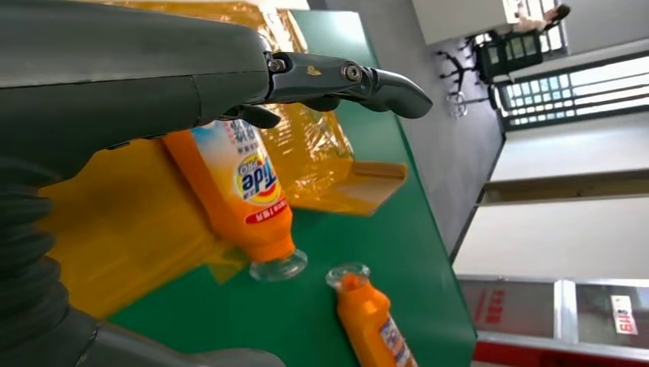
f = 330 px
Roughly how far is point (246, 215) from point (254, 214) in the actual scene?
10 mm
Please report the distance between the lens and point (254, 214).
354 mm
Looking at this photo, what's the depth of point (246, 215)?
348 mm
